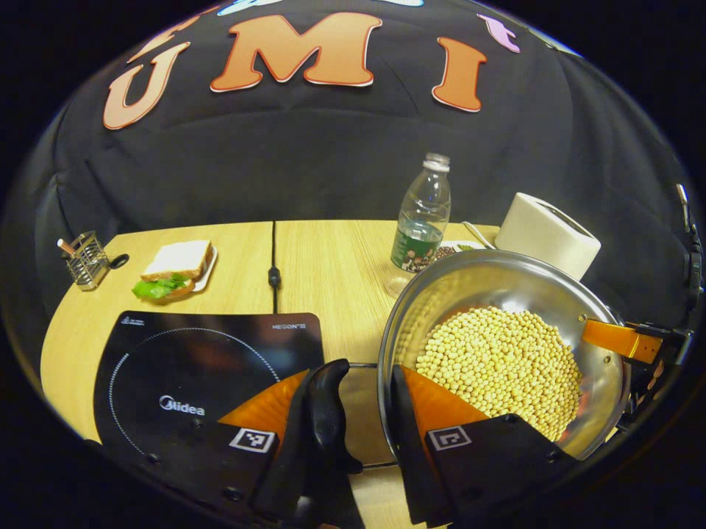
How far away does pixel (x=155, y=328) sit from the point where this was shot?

17.5 cm.

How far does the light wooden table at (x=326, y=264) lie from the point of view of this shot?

36.6 cm.

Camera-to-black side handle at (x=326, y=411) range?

8.7 cm.

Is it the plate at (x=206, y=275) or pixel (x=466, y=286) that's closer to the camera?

Pixel (x=466, y=286).

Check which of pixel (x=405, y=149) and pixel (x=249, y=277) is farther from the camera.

Pixel (x=405, y=149).

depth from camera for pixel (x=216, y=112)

34.3 cm.

